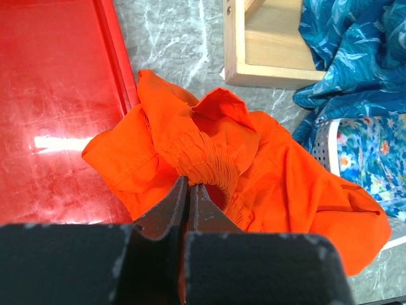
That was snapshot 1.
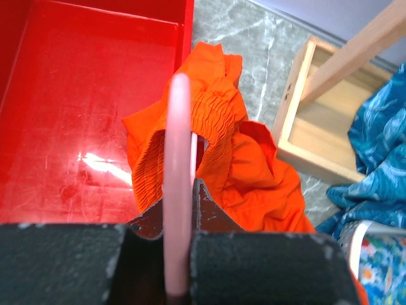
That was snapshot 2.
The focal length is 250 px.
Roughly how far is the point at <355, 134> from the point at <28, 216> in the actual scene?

Just about 56 centimetres.

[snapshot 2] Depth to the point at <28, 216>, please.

34 centimetres.

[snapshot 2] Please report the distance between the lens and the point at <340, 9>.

The camera is 49 centimetres from the point at <340, 9>.

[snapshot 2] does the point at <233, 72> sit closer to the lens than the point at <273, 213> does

yes

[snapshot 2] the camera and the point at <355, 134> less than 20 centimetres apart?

no

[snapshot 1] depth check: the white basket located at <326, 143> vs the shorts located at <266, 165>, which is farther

It would be the white basket.

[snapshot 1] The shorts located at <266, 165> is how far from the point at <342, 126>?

Just about 21 centimetres.

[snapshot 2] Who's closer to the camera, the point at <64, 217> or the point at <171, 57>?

The point at <64, 217> is closer.

